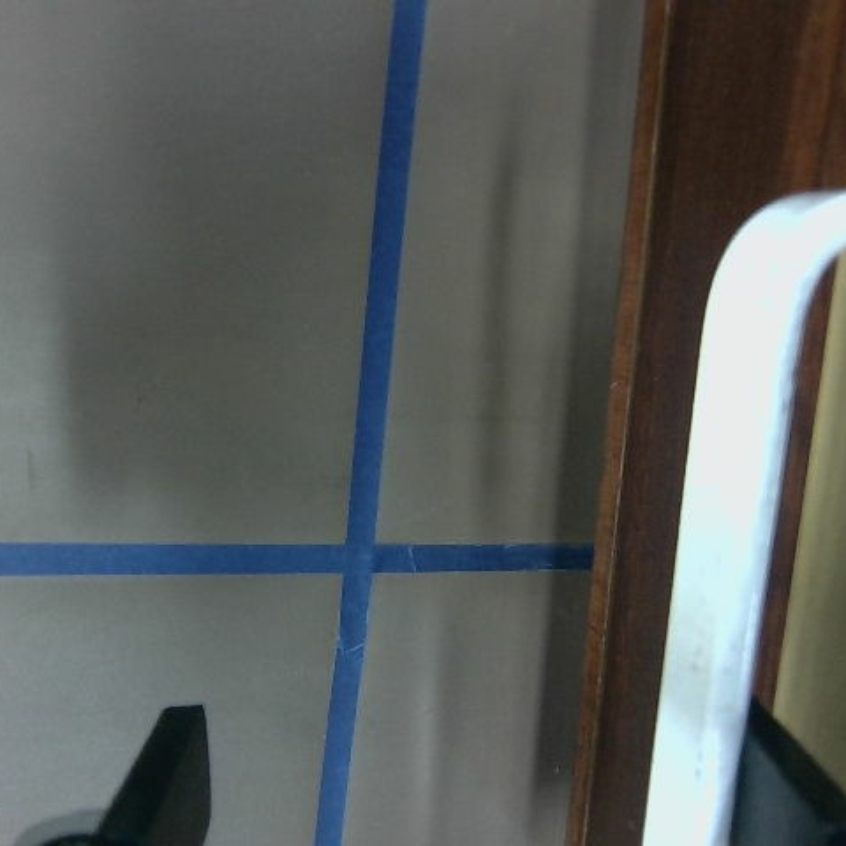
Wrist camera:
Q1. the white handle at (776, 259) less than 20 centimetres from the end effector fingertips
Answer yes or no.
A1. yes

